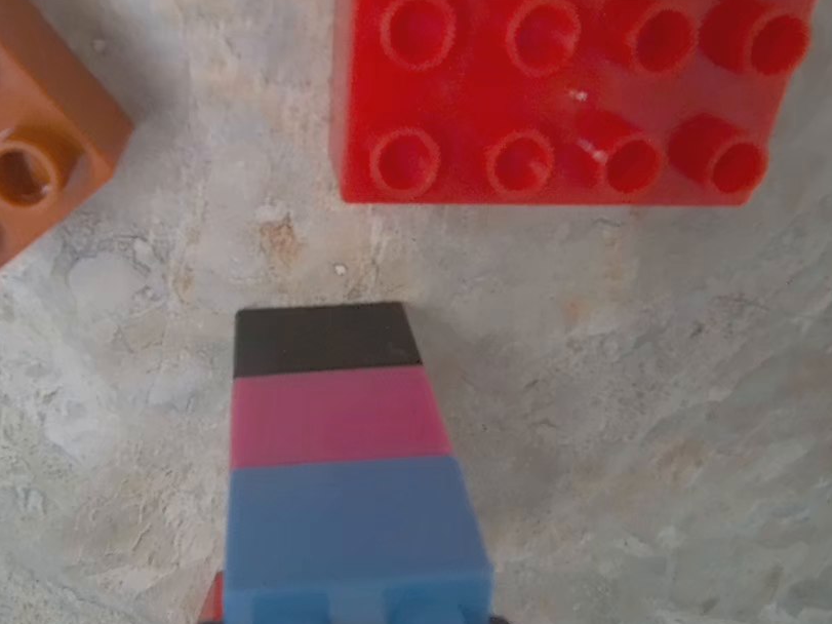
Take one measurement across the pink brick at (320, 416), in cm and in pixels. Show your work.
Real size ≈ 3.1 cm
Edge pixels: (232, 422), (437, 410)
Size in pixels = √((437 − 232)² + (422 − 410)²) = 205 px
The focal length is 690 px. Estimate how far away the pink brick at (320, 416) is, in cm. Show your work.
Distance from the camera = focal length × real size / size in pixels = 690 × 3.1 / 205 = 10.4 cm
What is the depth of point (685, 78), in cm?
10.0
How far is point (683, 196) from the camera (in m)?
0.108
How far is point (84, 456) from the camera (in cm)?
13.9
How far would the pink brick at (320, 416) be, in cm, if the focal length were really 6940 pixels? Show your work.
Distance from the camera = focal length × real size / size in pixels = 6940 × 3.1 / 205 = 104.9 cm
